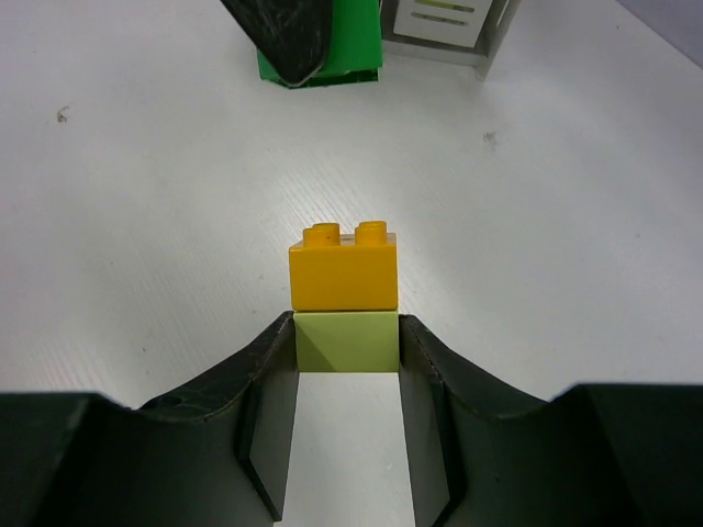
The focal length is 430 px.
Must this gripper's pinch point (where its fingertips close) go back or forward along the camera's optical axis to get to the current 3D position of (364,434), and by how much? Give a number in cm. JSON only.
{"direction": "forward", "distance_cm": 11.4}

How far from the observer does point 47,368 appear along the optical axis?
265mm

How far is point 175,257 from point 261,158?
0.341 feet

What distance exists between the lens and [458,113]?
38.2 cm

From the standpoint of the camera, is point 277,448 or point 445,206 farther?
point 445,206

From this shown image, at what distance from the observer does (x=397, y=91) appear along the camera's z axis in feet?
1.27

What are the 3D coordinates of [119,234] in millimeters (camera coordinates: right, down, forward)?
(-163, -20, 308)

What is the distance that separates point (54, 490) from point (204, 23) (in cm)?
46.1

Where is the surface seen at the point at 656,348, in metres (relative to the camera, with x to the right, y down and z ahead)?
(0.217, 0.061, 0.301)

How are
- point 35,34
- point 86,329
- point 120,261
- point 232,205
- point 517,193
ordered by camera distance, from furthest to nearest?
point 35,34 → point 517,193 → point 232,205 → point 120,261 → point 86,329

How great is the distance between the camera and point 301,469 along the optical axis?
0.25 m

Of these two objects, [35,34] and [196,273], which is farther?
[35,34]

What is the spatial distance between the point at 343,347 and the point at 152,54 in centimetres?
37.4

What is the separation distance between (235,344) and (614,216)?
1.015ft

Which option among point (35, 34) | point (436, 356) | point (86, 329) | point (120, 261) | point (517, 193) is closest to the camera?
point (436, 356)

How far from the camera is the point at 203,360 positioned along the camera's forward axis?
0.28 m

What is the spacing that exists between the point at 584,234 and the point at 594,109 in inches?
5.54

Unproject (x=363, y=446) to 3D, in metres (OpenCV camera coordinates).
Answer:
(0.009, 0.111, 0.260)

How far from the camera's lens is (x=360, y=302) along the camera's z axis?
128 mm

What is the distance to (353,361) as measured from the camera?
132mm

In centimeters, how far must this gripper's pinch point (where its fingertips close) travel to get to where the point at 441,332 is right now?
16.1

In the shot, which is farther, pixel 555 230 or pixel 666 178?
pixel 666 178

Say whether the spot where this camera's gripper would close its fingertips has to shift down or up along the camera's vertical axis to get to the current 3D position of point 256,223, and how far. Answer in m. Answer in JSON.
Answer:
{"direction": "up", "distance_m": 0.049}

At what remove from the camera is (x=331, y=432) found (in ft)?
0.86

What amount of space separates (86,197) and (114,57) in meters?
0.15

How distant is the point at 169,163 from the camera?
13.26 inches

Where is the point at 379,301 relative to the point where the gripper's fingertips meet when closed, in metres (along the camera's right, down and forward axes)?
(0.009, -0.009, -0.021)
